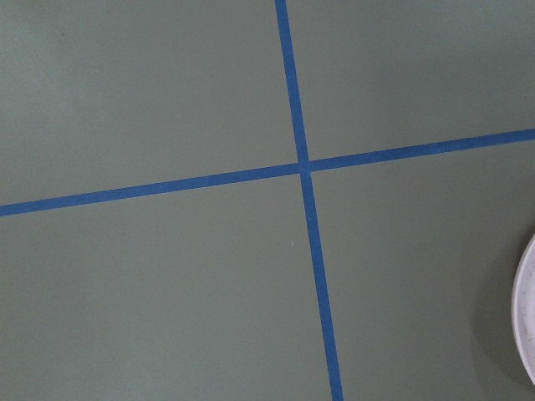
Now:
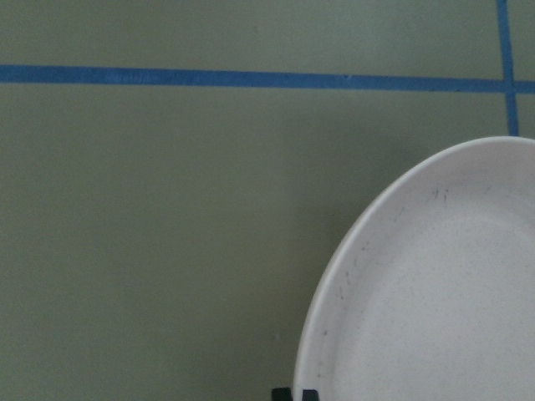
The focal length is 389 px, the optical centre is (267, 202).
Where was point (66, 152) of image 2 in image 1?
[413, 200]
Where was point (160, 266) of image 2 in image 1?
[478, 267]
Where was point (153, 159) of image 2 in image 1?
[467, 198]
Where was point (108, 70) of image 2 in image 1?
[432, 144]
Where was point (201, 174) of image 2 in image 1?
[499, 204]
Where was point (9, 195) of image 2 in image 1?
[385, 229]
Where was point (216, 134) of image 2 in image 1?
[506, 176]
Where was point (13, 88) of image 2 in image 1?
[379, 164]
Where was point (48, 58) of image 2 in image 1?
[396, 142]
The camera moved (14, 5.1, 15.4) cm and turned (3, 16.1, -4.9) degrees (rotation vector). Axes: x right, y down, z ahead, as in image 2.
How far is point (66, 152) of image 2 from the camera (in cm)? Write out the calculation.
Match in image 1: (413, 200)
Lens distortion: small
With the camera's turn undone = (413, 200) rotated by (-3, -16.1, 4.9) degrees = (296, 227)
Parallax in x = 296 - 66 = 230 px
Pixels from centre = 296 - 267 = 29 px
Depth = (focal length × move right - pixels from centre × move ahead) / parallax = (389 × 14 - 29 × 15.4) / 230 = (5446 - 446.6) / 230 = 4999.4 / 230 = 21.7 cm
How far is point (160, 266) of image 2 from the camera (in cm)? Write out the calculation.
Match in image 1: (478, 267)
Lens distortion: small
With the camera's turn undone = (478, 267) rotated by (-3, -16.1, 4.9) degrees = (348, 293)
Parallax in x = 348 - 160 = 188 px
Pixels from centre = 348 - 267 = 81 px
Depth = (focal length × move right - pixels from centre × move ahead) / parallax = (389 × 14 - 81 × 15.4) / 188 = (5446 - 1247.4) / 188 = 4198.6 / 188 = 22.3 cm
